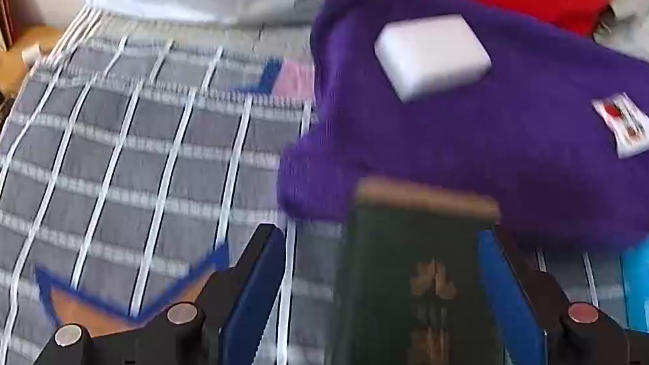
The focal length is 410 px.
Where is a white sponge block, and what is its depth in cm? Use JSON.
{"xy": [433, 56], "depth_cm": 29.8}
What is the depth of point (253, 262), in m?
0.09
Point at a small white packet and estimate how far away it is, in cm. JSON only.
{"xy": [626, 126], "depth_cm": 34.9}
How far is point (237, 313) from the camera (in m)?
0.08
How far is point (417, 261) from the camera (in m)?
0.18
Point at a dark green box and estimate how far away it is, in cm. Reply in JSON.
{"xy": [423, 313], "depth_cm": 16.7}
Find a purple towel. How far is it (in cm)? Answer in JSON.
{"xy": [496, 133], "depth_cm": 31.3}
